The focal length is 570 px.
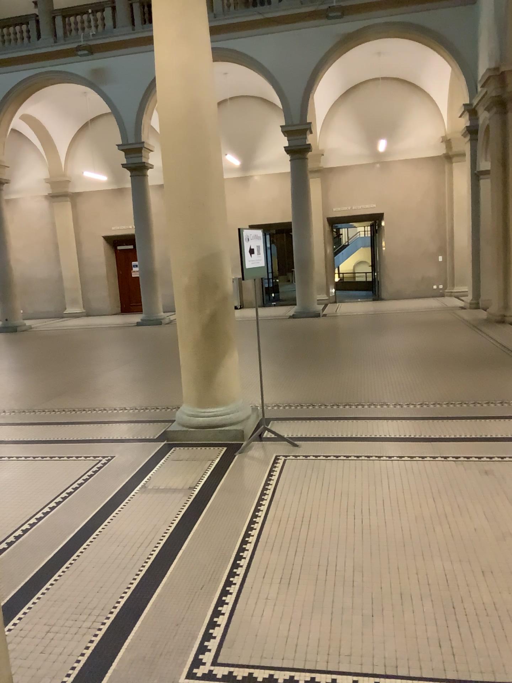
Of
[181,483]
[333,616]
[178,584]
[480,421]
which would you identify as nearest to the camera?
[333,616]

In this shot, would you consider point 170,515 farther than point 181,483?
No

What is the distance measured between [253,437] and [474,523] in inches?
83.7

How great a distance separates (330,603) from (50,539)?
1702 mm

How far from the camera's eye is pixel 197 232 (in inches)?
189

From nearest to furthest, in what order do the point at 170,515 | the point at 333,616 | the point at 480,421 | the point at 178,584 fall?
the point at 333,616
the point at 178,584
the point at 170,515
the point at 480,421

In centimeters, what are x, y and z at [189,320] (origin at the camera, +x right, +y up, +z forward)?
(-57, 12, 494)

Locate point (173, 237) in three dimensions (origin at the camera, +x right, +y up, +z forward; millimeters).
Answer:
(-711, 841, 4934)

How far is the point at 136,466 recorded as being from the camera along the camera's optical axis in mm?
4414

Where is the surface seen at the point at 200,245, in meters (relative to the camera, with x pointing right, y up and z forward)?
(-0.47, 0.76, 4.84)

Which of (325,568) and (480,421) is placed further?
(480,421)

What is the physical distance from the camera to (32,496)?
3.98 m

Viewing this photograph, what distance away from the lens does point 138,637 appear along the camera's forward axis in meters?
2.41

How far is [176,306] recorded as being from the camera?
4.97 meters

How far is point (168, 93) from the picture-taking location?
4.80m

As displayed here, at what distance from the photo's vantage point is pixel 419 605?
250cm

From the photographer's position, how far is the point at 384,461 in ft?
13.8

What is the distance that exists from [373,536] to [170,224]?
3.07 m

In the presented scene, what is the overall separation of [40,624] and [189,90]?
3.97m

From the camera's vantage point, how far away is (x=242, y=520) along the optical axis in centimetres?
343

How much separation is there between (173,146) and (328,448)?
2.82 meters

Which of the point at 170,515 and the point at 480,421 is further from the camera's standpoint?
the point at 480,421

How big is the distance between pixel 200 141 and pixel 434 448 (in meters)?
3.10
